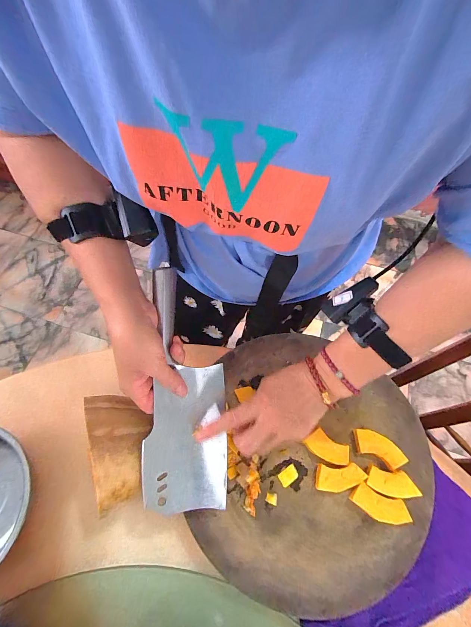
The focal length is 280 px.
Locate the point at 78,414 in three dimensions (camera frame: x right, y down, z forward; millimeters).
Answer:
(-263, 169, 469)

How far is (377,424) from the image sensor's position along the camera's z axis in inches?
16.61

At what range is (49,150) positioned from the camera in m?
0.27

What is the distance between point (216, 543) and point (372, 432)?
258mm

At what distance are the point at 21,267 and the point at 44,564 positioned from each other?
4.961 ft

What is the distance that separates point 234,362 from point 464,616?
0.45m

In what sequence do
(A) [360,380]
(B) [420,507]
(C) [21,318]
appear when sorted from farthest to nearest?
(C) [21,318] > (B) [420,507] > (A) [360,380]

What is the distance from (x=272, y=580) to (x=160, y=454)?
0.690 feet

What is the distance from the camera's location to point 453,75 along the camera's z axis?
5.28 inches

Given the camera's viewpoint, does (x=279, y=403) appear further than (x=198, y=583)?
No

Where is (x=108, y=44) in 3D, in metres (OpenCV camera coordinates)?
(-0.069, -0.146, 0.152)

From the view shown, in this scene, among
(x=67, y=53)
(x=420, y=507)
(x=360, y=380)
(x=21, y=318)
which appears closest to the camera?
(x=67, y=53)

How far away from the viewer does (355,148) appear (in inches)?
6.64

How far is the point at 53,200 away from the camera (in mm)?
286

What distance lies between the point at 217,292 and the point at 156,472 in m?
0.27

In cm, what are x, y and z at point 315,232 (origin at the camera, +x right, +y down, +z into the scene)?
(6.7, -6.8, 23.6)

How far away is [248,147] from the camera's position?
181 millimetres

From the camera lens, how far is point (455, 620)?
14.29 inches

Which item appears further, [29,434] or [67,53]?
[29,434]

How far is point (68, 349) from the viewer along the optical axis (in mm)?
1259

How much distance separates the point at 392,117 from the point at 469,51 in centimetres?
3.5

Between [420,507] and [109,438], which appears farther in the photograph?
[420,507]

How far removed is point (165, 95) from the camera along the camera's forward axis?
0.16m
